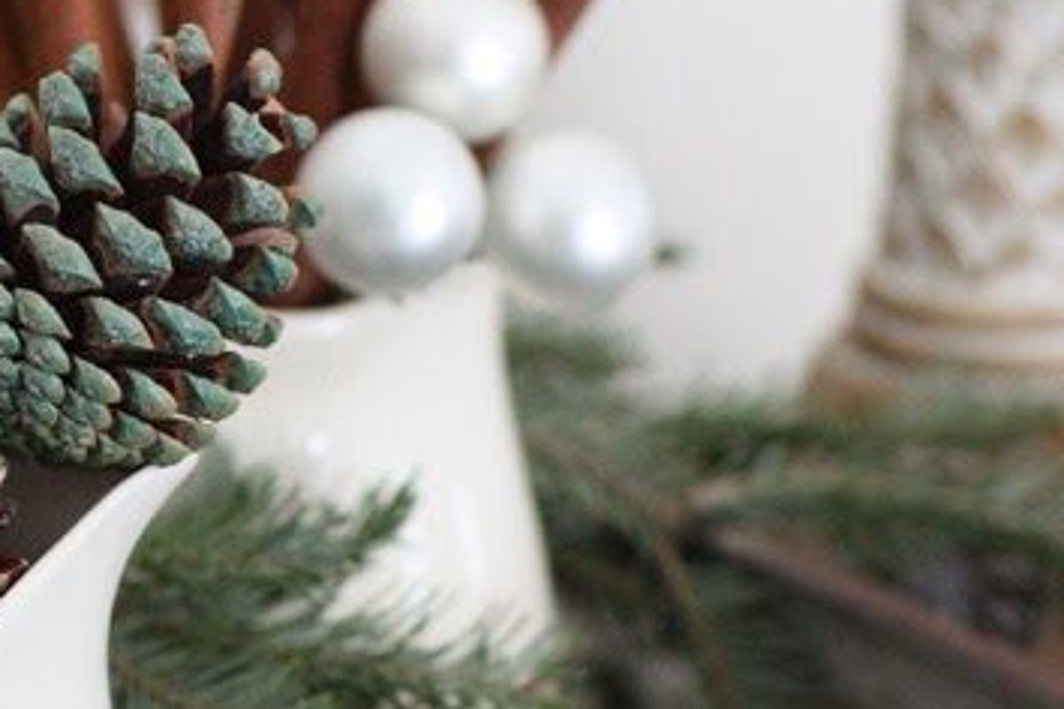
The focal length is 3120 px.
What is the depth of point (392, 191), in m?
0.51
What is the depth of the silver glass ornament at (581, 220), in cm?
53.9
